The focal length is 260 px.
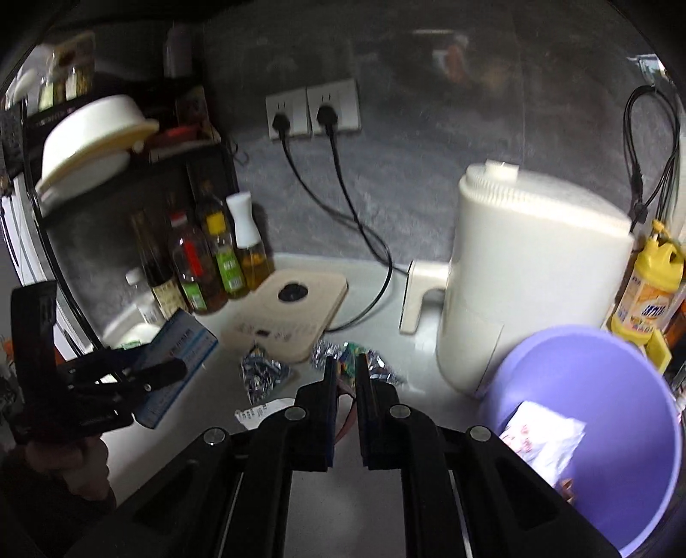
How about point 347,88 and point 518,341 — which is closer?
point 518,341

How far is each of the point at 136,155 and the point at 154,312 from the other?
1.077 ft

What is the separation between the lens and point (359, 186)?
0.430 m

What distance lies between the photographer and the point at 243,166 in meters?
0.480

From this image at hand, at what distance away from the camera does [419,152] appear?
361mm

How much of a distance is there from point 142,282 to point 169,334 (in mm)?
354

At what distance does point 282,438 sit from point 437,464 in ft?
0.133

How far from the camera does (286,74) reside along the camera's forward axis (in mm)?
340

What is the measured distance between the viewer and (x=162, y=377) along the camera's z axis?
0.160m

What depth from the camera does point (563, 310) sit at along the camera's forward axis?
176 millimetres

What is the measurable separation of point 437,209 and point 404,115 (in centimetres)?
16.5

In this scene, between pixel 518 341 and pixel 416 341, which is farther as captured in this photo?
pixel 416 341

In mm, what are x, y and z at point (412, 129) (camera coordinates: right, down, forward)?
(106, -253, 342)

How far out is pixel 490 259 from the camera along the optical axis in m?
0.204

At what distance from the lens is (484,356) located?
0.247 meters

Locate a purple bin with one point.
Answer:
(600,369)

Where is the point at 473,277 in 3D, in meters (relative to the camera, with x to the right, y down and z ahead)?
(0.122, -0.015, 0.229)

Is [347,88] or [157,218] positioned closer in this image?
[347,88]
